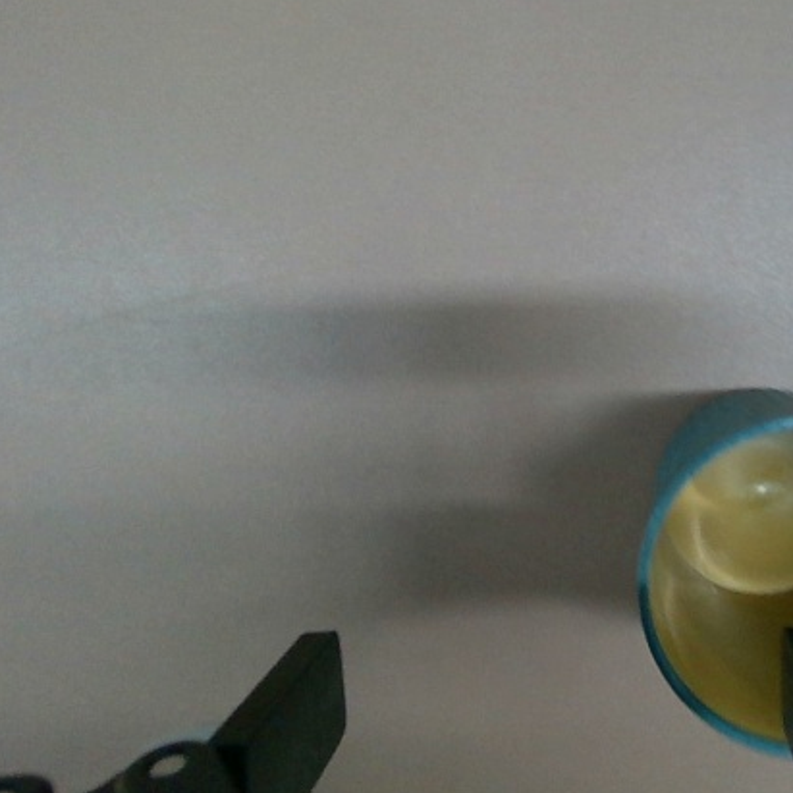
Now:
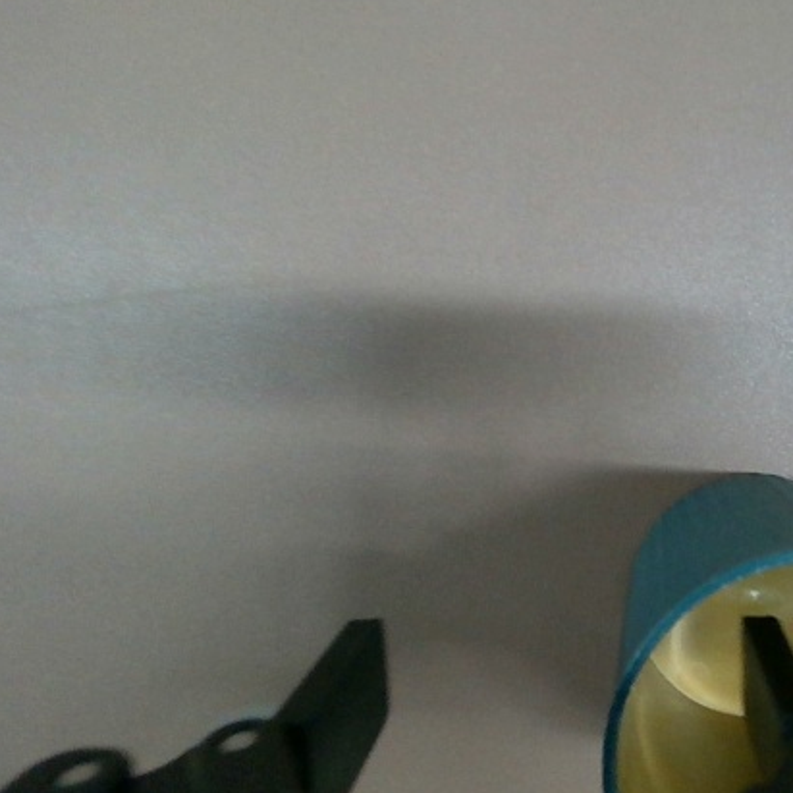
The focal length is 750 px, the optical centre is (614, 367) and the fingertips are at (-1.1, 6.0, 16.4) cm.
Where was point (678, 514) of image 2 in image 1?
[688, 429]
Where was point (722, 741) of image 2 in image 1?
[748, 614]
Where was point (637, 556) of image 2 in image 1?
[656, 465]
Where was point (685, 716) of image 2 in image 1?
[714, 598]
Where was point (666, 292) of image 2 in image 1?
[662, 241]
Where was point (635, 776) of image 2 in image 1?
[682, 653]
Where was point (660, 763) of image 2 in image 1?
[701, 638]
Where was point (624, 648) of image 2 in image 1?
[652, 546]
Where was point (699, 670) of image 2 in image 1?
[720, 557]
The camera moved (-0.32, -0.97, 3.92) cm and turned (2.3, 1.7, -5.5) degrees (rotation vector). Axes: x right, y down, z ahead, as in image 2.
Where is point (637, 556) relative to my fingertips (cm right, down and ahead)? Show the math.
Match in image 1: (656, 465)
Lens distortion: small
With the camera's turn undone = (656, 465) rotated by (-2.3, -1.7, 5.5) degrees = (623, 498)
Disparity in y = 498 - 556 = -58 px
Pixels from centre = 498 - 367 = 131 px
Depth = (focal length * move down - pixels from centre * move ahead) / disparity = (750 * (-0.97) - 131 * 3.92) / (-58) = (-727.5 - 513.52) / (-58) = -1241.02 / (-58) = 21.4 cm
Right of the camera = (x - centre x) * depth / focal length = (637 - 614) * 21.4 / 750 = 0.7 cm
Down from the camera = (y - centre y) * depth / focal length = (556 - 367) * 21.4 / 750 = 5.4 cm
Offset = (right, down, depth) - fingertips = (0.7, 5.4, 21.4) - (-1.1, 6.0, 16.4) = (1.8, -0.6, 5.0) cm
Between the fingers? no
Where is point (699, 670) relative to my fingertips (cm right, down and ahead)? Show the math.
Match in image 1: (720, 557)
Lens distortion: small
With the camera's turn undone = (720, 557) rotated by (-2.3, -1.7, 5.5) degrees = (678, 597)
Disparity in y = 597 - 670 = -73 px
Pixels from centre = 597 - 367 = 230 px
Depth = (focal length * move down - pixels from centre * move ahead) / disparity = (750 * (-0.97) - 230 * 3.92) / (-73) = (-727.5 - 901.6) / (-73) = -1629.1 / (-73) = 22.3 cm
Right of the camera = (x - centre x) * depth / focal length = (699 - 614) * 22.3 / 750 = 2.5 cm
Down from the camera = (y - centre y) * depth / focal length = (670 - 367) * 22.3 / 750 = 9.0 cm
Offset = (right, down, depth) - fingertips = (2.5, 9.0, 22.3) - (-1.1, 6.0, 16.4) = (3.6, 3.0, 5.9) cm
Between the fingers? no
